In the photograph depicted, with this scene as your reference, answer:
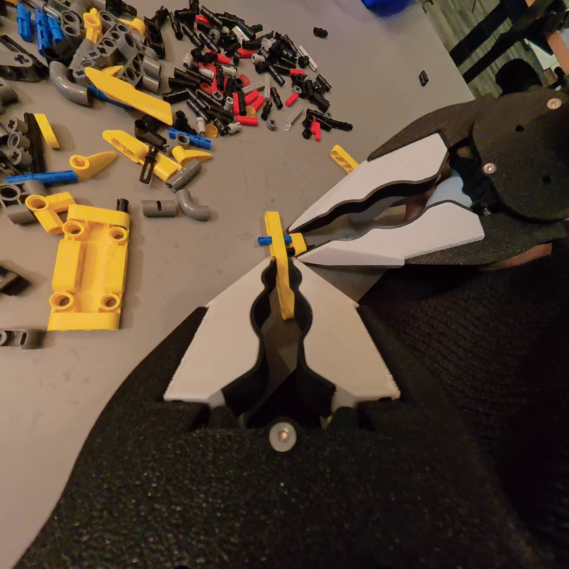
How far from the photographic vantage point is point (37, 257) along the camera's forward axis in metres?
0.104

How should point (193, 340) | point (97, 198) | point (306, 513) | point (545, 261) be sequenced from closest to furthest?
point (306, 513) < point (193, 340) < point (97, 198) < point (545, 261)

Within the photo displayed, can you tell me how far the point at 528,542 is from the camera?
0.079 meters

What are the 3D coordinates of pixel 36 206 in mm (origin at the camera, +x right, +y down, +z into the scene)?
(-109, -34, 105)

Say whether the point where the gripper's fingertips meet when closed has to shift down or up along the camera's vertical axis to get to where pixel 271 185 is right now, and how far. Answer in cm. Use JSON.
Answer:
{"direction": "up", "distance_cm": 5.7}

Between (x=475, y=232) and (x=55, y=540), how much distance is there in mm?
179

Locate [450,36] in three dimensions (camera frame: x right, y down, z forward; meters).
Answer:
(1.748, -2.616, 2.522)

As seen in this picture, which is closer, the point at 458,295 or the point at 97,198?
the point at 97,198

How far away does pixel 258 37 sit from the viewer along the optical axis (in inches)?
7.64

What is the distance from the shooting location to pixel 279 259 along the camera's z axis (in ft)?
0.493

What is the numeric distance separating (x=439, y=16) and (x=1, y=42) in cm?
402.8

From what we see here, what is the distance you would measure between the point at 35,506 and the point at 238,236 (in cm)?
14.2

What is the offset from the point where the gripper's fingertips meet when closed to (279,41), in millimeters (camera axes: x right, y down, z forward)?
(-4, -186, 44)

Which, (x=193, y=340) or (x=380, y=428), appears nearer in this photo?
(x=380, y=428)

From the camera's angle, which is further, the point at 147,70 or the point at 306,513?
the point at 147,70

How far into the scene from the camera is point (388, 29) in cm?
31.2

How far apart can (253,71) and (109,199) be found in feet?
0.506

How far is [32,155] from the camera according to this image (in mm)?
108

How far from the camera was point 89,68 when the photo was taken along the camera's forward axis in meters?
0.117

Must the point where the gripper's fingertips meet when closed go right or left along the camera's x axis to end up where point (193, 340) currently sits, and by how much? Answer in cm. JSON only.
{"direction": "left", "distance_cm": 3.1}

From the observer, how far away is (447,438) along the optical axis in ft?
0.181

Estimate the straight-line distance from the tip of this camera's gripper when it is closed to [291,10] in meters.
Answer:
0.258

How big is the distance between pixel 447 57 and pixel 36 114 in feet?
1.824

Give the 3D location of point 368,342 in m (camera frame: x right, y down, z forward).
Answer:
(0.028, 0.019, 0.080)

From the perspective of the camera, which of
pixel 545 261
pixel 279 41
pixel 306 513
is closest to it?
pixel 306 513

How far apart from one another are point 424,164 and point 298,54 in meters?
0.175

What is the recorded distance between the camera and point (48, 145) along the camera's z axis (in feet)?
0.376
